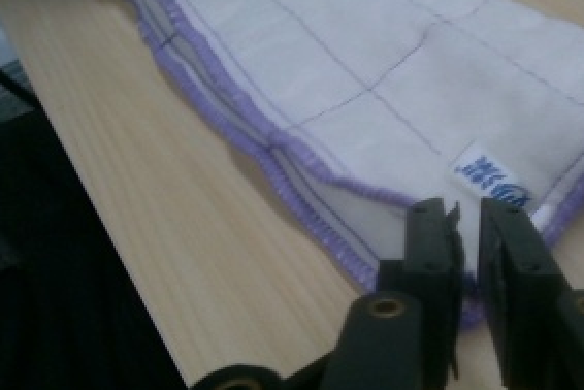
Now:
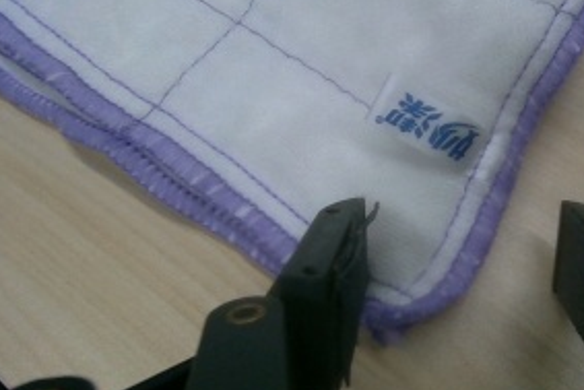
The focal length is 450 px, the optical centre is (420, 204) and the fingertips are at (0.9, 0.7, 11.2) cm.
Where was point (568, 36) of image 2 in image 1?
out of view
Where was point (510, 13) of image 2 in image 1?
[573, 118]
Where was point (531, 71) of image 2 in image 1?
[582, 164]
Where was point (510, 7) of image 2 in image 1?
[574, 114]
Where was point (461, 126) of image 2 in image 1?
[517, 189]
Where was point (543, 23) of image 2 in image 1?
out of view
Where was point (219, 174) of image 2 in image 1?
[340, 181]
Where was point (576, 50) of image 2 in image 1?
out of view
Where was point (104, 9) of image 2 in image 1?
[280, 62]
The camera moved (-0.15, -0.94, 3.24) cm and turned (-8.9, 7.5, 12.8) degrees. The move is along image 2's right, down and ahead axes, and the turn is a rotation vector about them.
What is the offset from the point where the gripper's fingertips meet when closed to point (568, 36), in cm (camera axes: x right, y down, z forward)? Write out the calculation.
In image 1: out of view, so can't triangulate
Depth by eye ≈ 12.5 cm
Right of the camera = (x − centre x) × depth ÷ focal length = (568 − 420) × 12.5 ÷ 450 = 4.1 cm
Down from the camera = (y − centre y) × depth ÷ focal length = (36 − 204) × 12.5 ÷ 450 = -4.7 cm
From the fingertips = (right, down, depth) − fingertips = (4.1, -4.7, 12.5) − (0.9, 0.7, 11.2) = (3.2, -5.4, 1.3) cm
Between the fingers? no
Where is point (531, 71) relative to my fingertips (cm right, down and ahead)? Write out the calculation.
In image 1: (582, 164)
Lens distortion: small
With the camera's turn undone = (582, 164) rotated by (8.9, -7.5, -12.8) degrees = (502, 67)
Shift in x = 502 − 531 = -29 px
Pixels from centre = 502 − 420 = 82 px
Depth = (focal length × move right − pixels from centre × move ahead) ÷ shift = (450 × (-0.15) − 82 × 3.24) ÷ (-29) = (-67.5 − 265.68) ÷ (-29) = -333.18 ÷ (-29) = 11.5 cm
Right of the camera = (x − centre x) × depth ÷ focal length = (531 − 420) × 11.5 ÷ 450 = 2.8 cm
Down from the camera = (y − centre y) × depth ÷ focal length = (71 − 204) × 11.5 ÷ 450 = -3.4 cm
From the fingertips = (right, down, depth) − fingertips = (2.8, -3.4, 11.5) − (0.9, 0.7, 11.2) = (1.9, -4.1, 0.3) cm
Between the fingers? no
